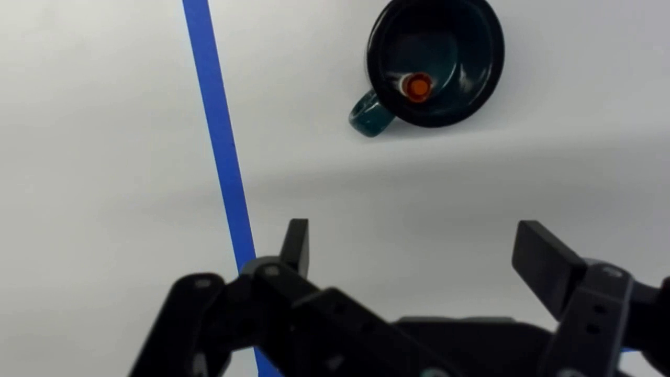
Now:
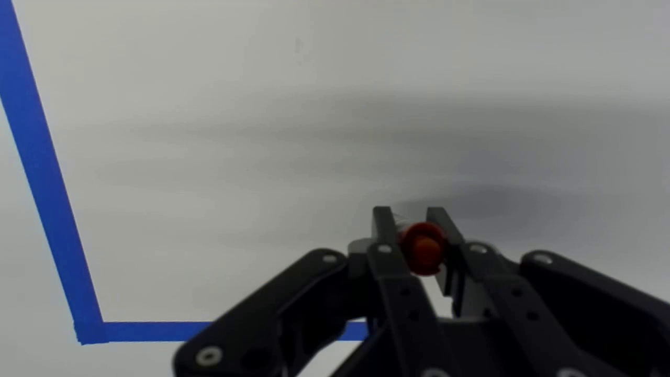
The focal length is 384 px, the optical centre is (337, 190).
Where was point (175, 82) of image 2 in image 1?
[327, 209]
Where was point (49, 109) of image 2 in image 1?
[258, 234]
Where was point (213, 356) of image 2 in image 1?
on the gripper
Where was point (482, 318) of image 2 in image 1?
on the gripper
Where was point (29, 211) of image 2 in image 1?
hidden
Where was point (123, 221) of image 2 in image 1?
hidden
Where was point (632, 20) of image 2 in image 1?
[597, 132]
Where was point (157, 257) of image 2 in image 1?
hidden
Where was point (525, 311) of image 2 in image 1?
on the gripper
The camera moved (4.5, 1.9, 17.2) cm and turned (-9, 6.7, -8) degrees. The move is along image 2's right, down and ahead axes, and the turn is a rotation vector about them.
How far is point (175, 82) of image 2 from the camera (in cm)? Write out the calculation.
Same point in image 1: (327, 209)
Lens distortion: small
Corrected for the turn = (327, 209) rotated by (9, -6.7, 8) degrees = (283, 144)
Parallax in x = 283 - 175 = 108 px
Pixels from centre = 283 - 337 = -54 px
Depth = (focal length * move right - pixels from centre * move ahead) / parallax = (384 * 4.5 - (-54) * 17.2) / 108 = (1728 - (-928.8)) / 108 = 2656.8 / 108 = 24.6 cm
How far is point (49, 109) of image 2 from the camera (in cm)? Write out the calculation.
Same point in image 1: (258, 234)
Lens distortion: small
Corrected for the turn = (258, 234) rotated by (9, -6.7, 8) degrees = (209, 159)
Parallax in x = 209 - 49 = 160 px
Pixels from centre = 209 - 337 = -128 px
Depth = (focal length * move right - pixels from centre * move ahead) / parallax = (384 * 4.5 - (-128) * 17.2) / 160 = (1728 - (-2201.6)) / 160 = 3929.6 / 160 = 24.6 cm
